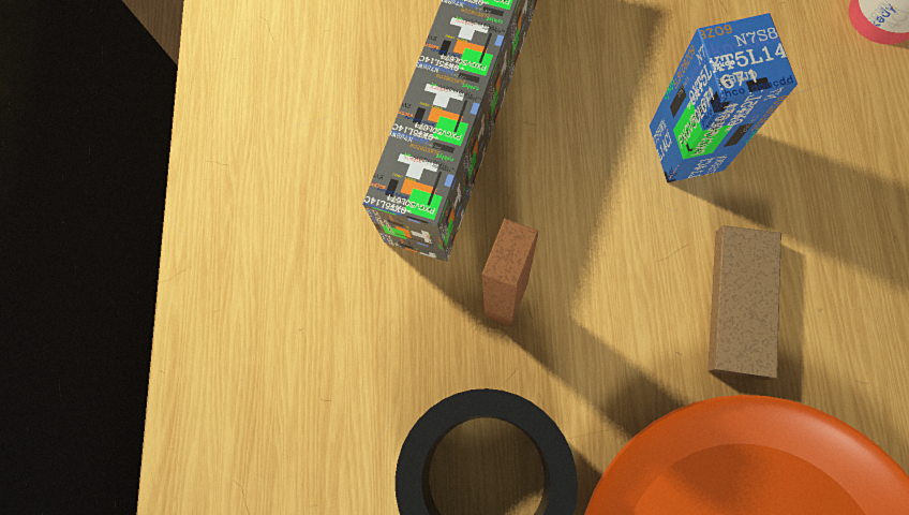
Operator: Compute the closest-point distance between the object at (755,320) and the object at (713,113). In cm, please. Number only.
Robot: 4.4
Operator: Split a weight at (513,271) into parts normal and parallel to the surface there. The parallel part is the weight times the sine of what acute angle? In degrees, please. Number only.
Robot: 1
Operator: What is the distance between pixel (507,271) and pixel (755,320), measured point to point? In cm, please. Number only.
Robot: 19.8
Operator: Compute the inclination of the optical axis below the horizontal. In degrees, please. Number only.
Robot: 74
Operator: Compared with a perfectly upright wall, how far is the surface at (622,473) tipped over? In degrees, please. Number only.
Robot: 58
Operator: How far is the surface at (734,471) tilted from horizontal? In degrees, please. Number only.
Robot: 0
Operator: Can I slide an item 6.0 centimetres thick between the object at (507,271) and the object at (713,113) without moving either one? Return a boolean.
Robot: true
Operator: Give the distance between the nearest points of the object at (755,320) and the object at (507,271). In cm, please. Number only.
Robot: 12.7
